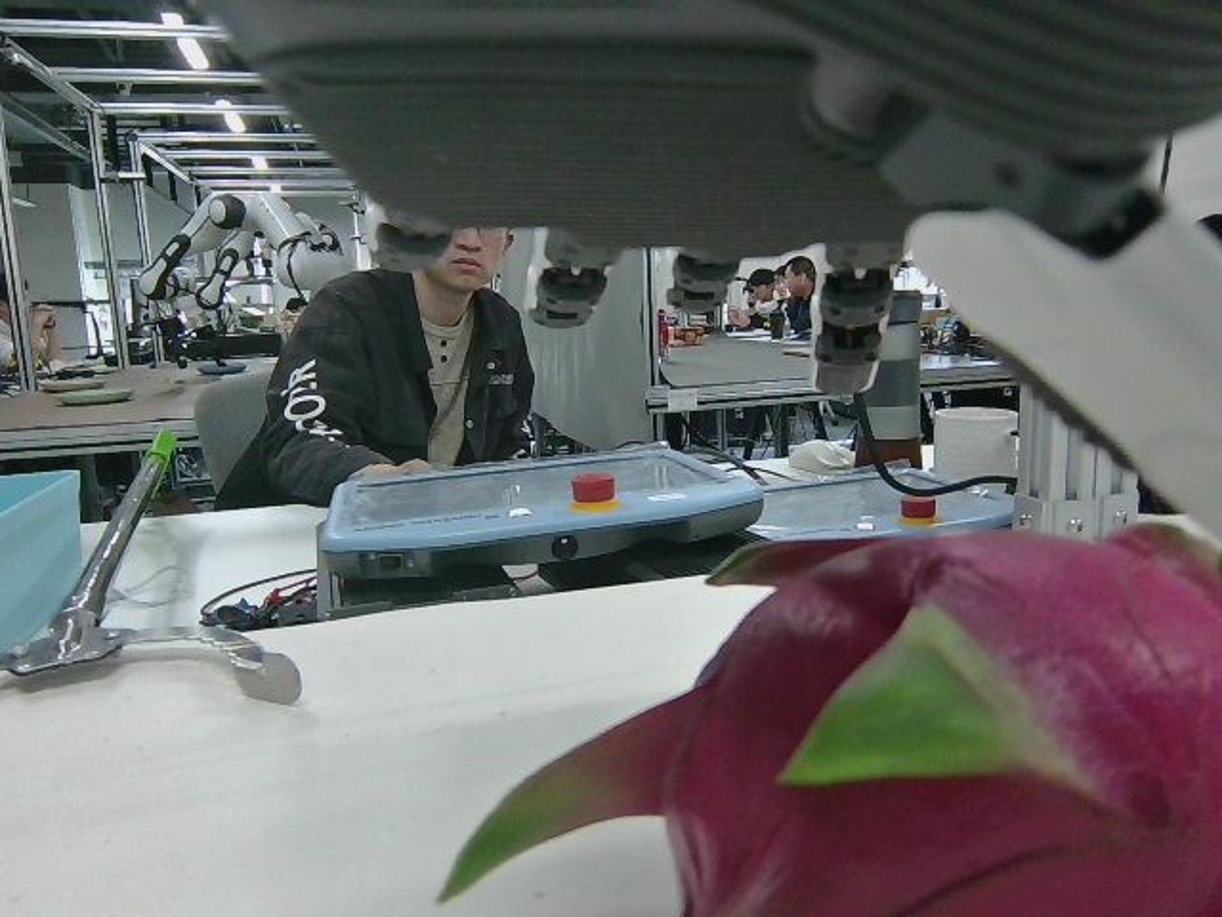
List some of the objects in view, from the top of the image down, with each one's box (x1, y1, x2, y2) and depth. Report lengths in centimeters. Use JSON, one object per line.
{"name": "grey chair", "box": [193, 367, 271, 491], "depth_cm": 152.7}
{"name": "white paper roll", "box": [934, 407, 1018, 480], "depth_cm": 91.5}
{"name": "metal tool", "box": [0, 432, 300, 705], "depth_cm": 39.7}
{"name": "light blue bin", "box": [0, 470, 82, 651], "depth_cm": 68.8}
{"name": "pink dragon fruit", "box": [441, 525, 1222, 917], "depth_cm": 12.0}

